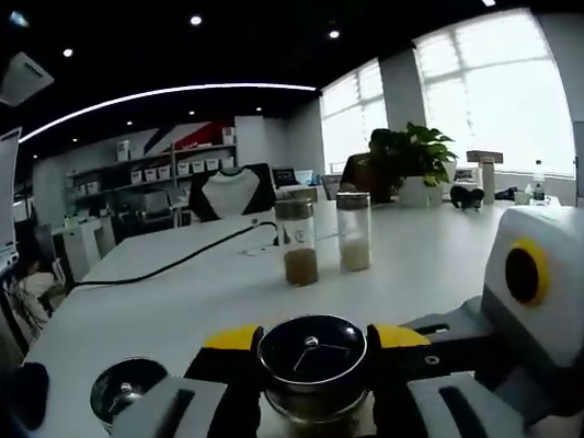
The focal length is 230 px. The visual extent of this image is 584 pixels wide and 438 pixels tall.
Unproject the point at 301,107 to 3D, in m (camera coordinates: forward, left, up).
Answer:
(4.785, -0.171, 2.505)

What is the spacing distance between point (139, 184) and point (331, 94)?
4.247 m

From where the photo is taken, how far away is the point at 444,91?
1907mm

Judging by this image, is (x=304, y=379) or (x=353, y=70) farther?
(x=353, y=70)

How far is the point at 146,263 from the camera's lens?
0.494 meters

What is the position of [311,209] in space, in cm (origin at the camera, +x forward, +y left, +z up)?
(32.4, -2.8, 1.3)

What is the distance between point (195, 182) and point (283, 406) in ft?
4.150

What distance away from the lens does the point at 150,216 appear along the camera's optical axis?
3722 millimetres

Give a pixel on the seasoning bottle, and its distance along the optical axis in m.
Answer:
(312,371), 0.079 m

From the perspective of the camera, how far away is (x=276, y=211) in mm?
325

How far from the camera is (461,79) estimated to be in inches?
64.85

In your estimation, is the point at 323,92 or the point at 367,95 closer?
the point at 367,95

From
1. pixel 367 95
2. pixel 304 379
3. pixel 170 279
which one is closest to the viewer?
pixel 304 379

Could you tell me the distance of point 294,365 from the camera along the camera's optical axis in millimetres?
83

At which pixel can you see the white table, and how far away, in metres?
[212, 303], 0.296 metres

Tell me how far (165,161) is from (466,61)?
5429mm

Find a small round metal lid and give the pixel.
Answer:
(124, 385)

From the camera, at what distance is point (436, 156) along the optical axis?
78.2 cm

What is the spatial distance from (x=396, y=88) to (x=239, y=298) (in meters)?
3.181

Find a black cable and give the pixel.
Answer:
(192, 255)

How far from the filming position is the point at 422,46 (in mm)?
1933
